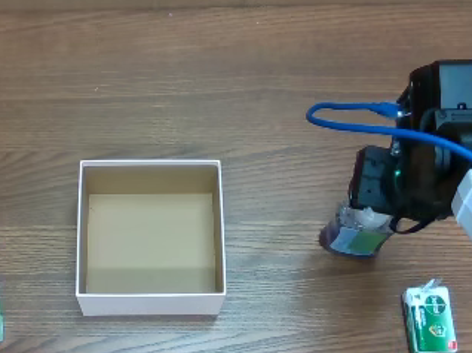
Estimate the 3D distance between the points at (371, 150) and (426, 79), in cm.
11.0
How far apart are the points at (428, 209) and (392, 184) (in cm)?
6.3
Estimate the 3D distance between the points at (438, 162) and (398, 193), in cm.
13.6
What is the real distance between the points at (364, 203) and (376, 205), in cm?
1.3
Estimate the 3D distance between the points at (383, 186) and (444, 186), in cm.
15.1
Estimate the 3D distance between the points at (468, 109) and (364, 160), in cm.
13.5
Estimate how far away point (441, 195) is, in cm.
57.8
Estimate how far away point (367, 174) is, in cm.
72.9
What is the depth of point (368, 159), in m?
0.730
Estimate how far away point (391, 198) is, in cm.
71.8
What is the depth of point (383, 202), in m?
0.728
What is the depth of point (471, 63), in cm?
61.3
